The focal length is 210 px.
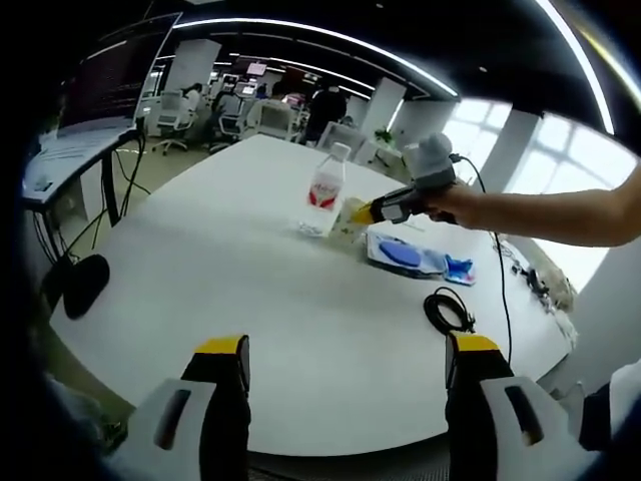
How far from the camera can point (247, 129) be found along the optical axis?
2391 mm

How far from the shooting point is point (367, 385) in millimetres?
206

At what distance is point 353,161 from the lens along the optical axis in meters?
2.068

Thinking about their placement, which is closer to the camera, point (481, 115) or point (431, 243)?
point (431, 243)

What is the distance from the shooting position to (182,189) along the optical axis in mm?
353

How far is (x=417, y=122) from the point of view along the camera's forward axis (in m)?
4.788

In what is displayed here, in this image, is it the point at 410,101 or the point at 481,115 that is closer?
the point at 481,115

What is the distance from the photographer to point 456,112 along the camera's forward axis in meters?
3.410

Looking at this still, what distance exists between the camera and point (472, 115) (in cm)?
294.8

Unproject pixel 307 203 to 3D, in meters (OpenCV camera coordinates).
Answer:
(-0.059, -0.076, 0.368)

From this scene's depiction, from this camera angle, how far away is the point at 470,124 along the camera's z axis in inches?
118.60

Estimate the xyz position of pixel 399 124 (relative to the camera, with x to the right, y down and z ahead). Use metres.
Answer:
(1.811, -3.806, 5.665)

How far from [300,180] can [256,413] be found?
59.0 centimetres

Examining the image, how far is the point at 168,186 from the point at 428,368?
23.58 inches

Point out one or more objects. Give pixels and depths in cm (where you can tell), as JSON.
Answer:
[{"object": "flat packet", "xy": [403, 251], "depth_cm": 47.1}, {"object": "coiled black cable", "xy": [447, 305]}, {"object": "big white table", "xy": [220, 271], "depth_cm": 25.5}]

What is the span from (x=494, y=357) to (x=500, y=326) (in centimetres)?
50.0

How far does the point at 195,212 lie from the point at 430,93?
593.4cm

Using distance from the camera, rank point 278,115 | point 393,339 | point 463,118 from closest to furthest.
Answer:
point 393,339, point 278,115, point 463,118
